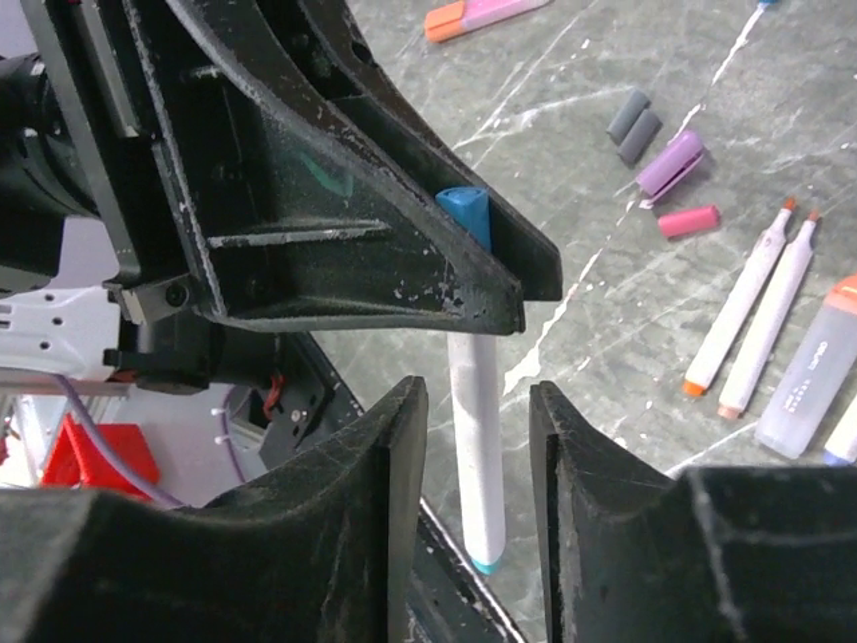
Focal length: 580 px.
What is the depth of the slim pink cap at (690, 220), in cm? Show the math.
Physical size ≈ 3.2 cm
Edge pixels: (659, 228), (718, 214)
Size in pixels = sqrt((718 - 659)^2 + (228 - 214)^2) = 61 px
Distance = focal length * physical size / size in pixels = 580 * 3.2 / 61 = 30.4 cm
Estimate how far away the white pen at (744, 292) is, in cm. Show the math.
Physical size ≈ 11.2 cm
Edge pixels: (689, 394), (794, 200)
Size in pixels = sqrt((794 - 689)^2 + (394 - 200)^2) = 221 px
Distance = focal length * physical size / size in pixels = 580 * 11.2 / 221 = 29.4 cm
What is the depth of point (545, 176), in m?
0.397
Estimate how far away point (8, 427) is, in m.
1.146
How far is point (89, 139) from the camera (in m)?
0.136
